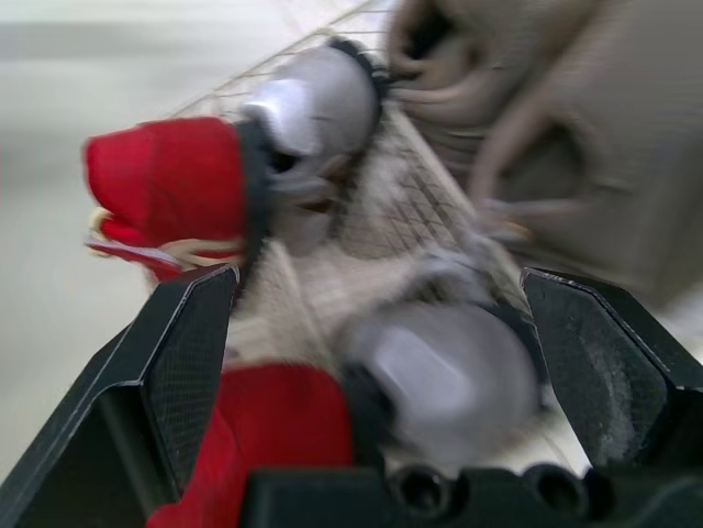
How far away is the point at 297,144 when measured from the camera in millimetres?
202

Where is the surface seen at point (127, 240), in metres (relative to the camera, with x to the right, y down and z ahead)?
(-0.098, -0.011, 0.185)

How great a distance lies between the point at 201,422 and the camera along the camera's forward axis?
0.256 ft

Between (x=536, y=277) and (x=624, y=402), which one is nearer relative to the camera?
(x=624, y=402)

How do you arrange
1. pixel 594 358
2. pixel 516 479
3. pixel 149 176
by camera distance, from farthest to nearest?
pixel 149 176, pixel 594 358, pixel 516 479

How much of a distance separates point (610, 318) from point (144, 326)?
0.247 ft

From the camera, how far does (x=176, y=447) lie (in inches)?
2.62

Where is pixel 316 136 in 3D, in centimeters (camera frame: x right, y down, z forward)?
(-1.7, -6.2, 20.7)

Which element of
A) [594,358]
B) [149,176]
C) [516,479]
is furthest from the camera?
[149,176]

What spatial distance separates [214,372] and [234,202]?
11.7 centimetres

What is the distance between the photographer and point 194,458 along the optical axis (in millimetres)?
74

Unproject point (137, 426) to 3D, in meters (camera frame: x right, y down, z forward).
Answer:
(-0.030, 0.023, 0.060)

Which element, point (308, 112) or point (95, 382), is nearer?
point (95, 382)

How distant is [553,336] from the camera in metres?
0.090

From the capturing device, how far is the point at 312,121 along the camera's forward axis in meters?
0.204

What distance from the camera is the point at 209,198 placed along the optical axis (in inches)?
7.23

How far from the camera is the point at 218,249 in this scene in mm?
194

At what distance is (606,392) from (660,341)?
0.041ft

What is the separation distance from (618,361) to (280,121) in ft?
0.560

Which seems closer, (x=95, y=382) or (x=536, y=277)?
(x=95, y=382)

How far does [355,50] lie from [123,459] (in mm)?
207

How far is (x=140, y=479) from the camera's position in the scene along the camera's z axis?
0.062 m
